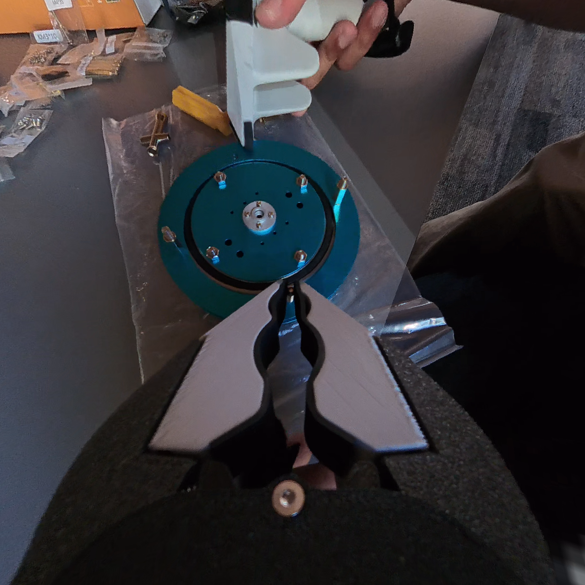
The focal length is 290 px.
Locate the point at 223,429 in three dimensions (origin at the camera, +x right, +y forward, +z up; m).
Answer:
(-0.016, 0.065, -0.032)

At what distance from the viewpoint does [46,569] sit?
0.043 metres

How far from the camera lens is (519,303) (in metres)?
0.317

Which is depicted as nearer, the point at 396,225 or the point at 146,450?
the point at 146,450

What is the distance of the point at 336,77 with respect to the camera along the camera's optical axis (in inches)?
11.23

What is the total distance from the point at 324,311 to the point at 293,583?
0.078 m

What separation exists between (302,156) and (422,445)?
182 millimetres

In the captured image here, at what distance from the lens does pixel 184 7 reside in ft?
1.091

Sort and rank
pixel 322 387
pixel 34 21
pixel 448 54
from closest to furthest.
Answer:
1. pixel 322 387
2. pixel 448 54
3. pixel 34 21

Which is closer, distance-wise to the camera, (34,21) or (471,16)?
(471,16)

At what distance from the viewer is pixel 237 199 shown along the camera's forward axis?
0.181 metres

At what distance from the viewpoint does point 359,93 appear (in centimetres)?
27.2

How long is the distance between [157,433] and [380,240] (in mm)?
176

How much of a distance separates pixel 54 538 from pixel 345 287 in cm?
16.4

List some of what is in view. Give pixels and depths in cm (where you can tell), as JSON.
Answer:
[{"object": "yellow screwdriver handle", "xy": [201, 108], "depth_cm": 25.6}, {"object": "small brass standoff", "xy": [290, 296]}, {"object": "brass cross wrench", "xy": [156, 138], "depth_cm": 25.5}, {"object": "clear plastic bag", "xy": [141, 263]}, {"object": "blue metal disc", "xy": [276, 233], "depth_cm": 17.3}]

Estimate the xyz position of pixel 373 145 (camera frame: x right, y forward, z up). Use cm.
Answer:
(6.5, 24.1, 11.7)

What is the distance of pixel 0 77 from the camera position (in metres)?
0.337

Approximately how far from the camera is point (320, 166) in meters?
0.194
